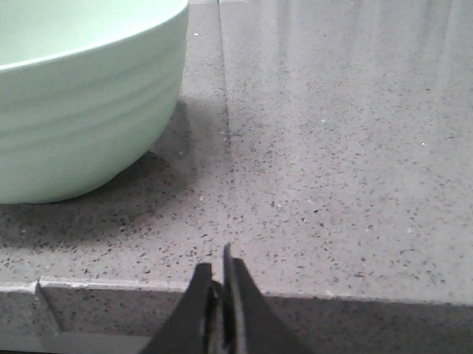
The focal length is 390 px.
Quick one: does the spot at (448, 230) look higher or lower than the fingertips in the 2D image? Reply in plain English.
The spot at (448, 230) is higher in the 2D image.
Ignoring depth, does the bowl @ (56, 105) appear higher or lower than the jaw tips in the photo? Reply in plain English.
The bowl @ (56, 105) is higher in the photo.
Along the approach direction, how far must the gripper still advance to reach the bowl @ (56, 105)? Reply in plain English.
Projected onto the approach axis, the distance from the fingertips to the bowl @ (56, 105) comes to 6.6cm.
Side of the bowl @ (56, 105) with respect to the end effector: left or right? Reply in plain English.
With the gripper as reference, the bowl @ (56, 105) sits to the left.
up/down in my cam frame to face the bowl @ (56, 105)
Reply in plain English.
In the camera picture, the jaws need to travel toward the bowl @ (56, 105) by going up.
